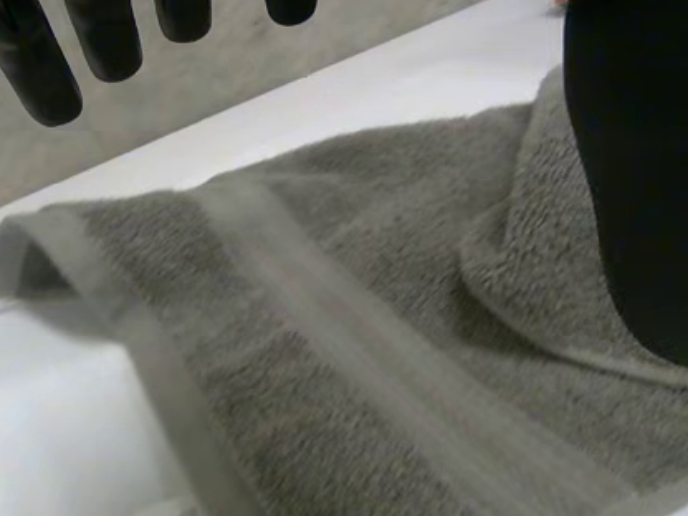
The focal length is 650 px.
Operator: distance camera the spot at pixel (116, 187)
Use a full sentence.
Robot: The spot at pixel (116, 187) sits 22.2 in from the camera.
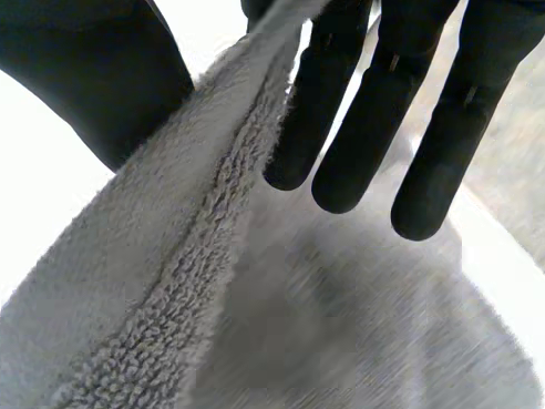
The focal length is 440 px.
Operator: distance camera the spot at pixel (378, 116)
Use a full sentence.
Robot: The spot at pixel (378, 116) sits 5.4 in from the camera.
